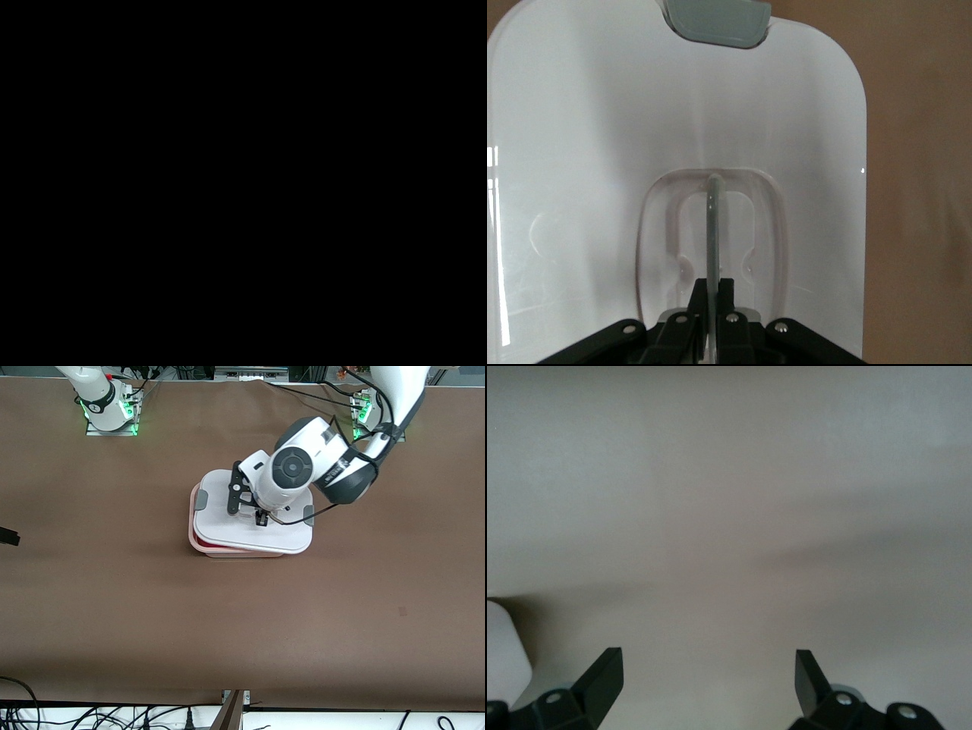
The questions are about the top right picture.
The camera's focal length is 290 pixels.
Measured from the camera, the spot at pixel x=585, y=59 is 7.5 inches away.
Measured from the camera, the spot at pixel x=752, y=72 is 8.6 inches away.
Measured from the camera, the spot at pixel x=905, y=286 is 17.7 inches away.
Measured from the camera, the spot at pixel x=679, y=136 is 8.5 inches away.
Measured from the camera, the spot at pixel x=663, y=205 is 8.5 inches away.
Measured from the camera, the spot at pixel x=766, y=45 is 8.6 inches away.
